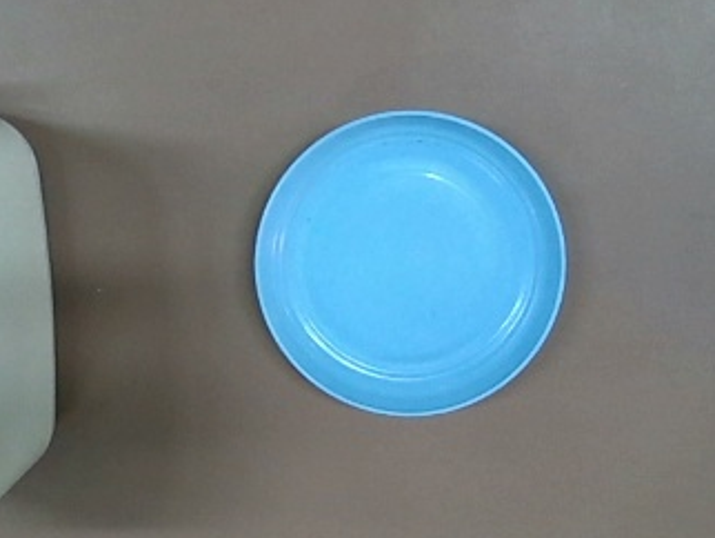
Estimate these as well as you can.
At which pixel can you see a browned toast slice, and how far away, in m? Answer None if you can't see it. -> None
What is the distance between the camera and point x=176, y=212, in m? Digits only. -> 0.574
